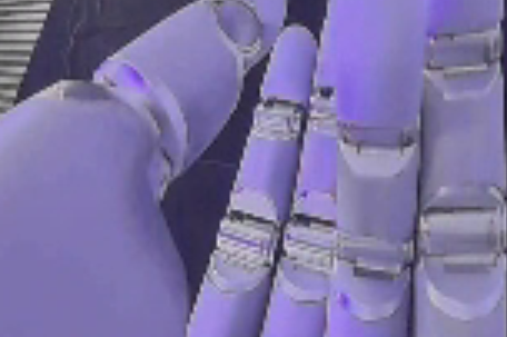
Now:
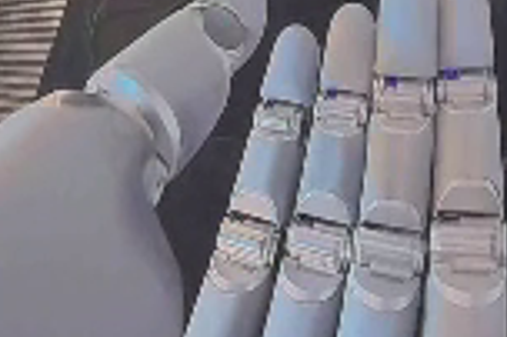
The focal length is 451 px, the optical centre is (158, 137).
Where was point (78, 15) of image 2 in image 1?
[57, 30]
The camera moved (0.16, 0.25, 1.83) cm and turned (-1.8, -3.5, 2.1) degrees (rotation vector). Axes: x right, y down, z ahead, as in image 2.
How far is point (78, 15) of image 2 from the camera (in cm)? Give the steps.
Same point in image 1: (57, 30)
Lens distortion: too large to triangulate
Estimated depth ≈ 116.1 cm
